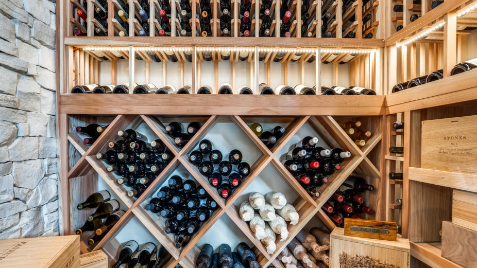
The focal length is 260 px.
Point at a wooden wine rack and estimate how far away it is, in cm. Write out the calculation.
Position in the image: (186, 256)
Edges: (62, 198), (379, 174)
Size in the image = sqrt((379 - 62)**2 + (198 - 174)**2) = 318 px
Real size ~ 151.8 cm
Depth = focal length * real size / size in the image = 260 * 151.8 / 318 = 124.1 cm
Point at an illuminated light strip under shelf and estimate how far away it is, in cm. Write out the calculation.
Position in the image: (232, 50)
Edges: (84, 47), (376, 50)
Size in the image = sqrt((376 - 84)**2 + (50 - 47)**2) = 292 px
Real size ~ 144.0 cm
Depth = focal length * real size / size in the image = 260 * 144.0 / 292 = 128.2 cm
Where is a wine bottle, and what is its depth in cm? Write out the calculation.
Position in the image: (95, 199)
Edges: (77, 208), (109, 193)
Size in the image = sqrt((109 - 77)**2 + (208 - 193)**2) = 35 px
Real size ~ 19.0 cm
Depth = focal length * real size / size in the image = 260 * 19.0 / 35 = 141.1 cm
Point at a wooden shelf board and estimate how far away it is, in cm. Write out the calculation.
Position in the image: (217, 105)
Edges: (62, 105), (381, 105)
Size in the image = 381 - 62 = 319 px
Real size ~ 148.1 cm
Depth = focal length * real size / size in the image = 260 * 148.1 / 319 = 120.7 cm
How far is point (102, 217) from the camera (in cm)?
130.4
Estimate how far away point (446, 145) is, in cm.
96.1
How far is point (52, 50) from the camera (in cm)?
119.5
